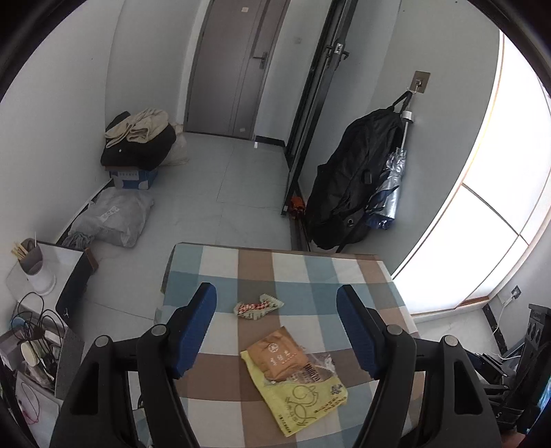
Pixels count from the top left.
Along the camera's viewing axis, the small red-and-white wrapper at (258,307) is 28.3 centimeters out.
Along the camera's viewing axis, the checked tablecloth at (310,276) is 37.8 centimeters out.
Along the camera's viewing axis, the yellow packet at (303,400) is 20.4 centimeters out.
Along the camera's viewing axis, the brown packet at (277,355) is 24.3 centimeters out.
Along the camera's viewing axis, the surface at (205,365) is 21.9 centimeters out.
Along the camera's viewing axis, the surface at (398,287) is 56.3 centimeters out.
